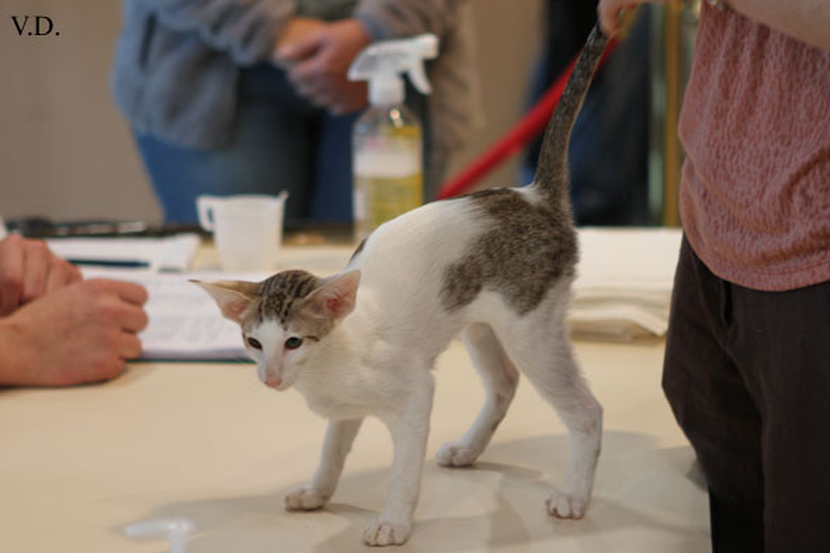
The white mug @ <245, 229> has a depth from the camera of 1.74 meters.
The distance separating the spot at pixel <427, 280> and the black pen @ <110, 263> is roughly 0.75 meters.
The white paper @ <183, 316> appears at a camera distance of 1.61 meters.
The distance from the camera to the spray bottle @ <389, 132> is 1.74 meters.
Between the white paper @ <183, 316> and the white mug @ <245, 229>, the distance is 0.17 meters.
